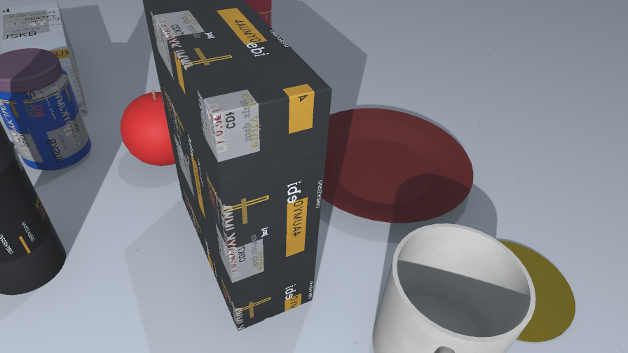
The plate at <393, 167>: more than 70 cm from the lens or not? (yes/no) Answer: no
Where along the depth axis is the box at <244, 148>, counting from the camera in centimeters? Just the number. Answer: 23.5
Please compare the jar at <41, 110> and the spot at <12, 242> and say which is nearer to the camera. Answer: spot at <12, 242>
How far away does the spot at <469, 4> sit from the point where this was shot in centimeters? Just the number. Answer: 88.8
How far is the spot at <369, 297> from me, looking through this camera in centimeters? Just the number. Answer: 37.8
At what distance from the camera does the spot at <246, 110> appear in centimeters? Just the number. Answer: 22.0
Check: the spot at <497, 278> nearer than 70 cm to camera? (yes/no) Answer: yes
